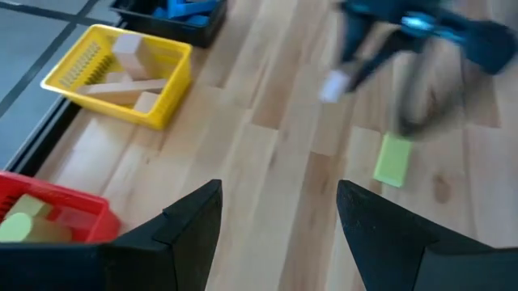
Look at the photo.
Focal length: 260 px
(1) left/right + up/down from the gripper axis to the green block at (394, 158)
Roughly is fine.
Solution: right: 14 centimetres, down: 6 centimetres
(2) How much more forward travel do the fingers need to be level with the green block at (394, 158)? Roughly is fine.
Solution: 18 centimetres
